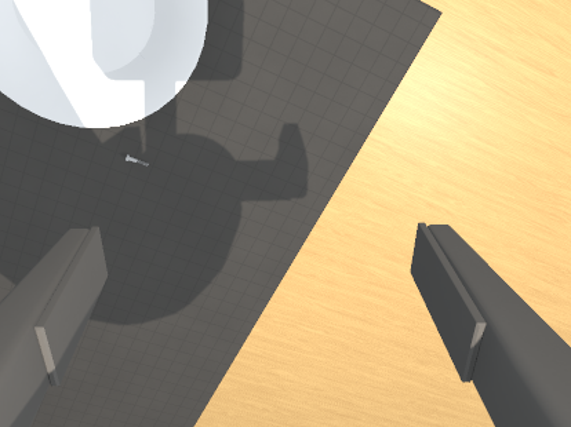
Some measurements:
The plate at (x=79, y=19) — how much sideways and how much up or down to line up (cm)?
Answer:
Left by 12.6 centimeters, up by 2.6 centimeters.
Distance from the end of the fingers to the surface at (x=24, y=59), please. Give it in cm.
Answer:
30.0 centimeters.
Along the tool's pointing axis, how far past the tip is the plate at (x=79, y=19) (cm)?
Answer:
25.6 centimeters.
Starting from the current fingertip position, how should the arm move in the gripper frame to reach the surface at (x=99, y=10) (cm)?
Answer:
Left by 11.1 centimeters, up by 3.3 centimeters, forward by 25.7 centimeters.
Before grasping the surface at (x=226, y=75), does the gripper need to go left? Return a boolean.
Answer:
True
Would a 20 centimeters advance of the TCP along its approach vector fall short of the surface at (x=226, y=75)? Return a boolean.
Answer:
True
